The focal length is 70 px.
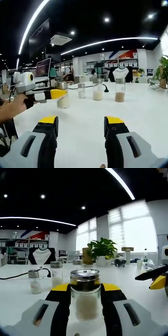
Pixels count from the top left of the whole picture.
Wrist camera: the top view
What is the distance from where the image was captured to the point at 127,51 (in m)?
4.093

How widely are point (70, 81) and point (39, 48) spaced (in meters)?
1.860

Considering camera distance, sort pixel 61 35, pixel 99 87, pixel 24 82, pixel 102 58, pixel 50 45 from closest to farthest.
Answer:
pixel 24 82, pixel 99 87, pixel 61 35, pixel 50 45, pixel 102 58

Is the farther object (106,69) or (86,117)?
(106,69)

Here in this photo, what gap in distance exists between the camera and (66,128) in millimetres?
191

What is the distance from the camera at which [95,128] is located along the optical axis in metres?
0.189

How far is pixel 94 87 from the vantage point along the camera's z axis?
40.3 cm

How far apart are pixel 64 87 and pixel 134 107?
31.0cm

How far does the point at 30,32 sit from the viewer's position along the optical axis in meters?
1.892

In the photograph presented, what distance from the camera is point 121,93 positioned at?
34.5 centimetres

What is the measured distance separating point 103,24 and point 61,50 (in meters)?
3.476

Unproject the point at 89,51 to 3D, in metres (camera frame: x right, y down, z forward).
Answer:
(0.476, -2.629, 5.464)

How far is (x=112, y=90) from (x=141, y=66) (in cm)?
459.4

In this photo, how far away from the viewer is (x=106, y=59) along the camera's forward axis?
502.7cm

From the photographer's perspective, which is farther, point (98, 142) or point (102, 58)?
point (102, 58)

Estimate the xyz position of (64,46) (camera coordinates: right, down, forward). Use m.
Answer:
(-1.266, -2.474, 4.337)

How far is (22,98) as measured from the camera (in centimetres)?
17.5

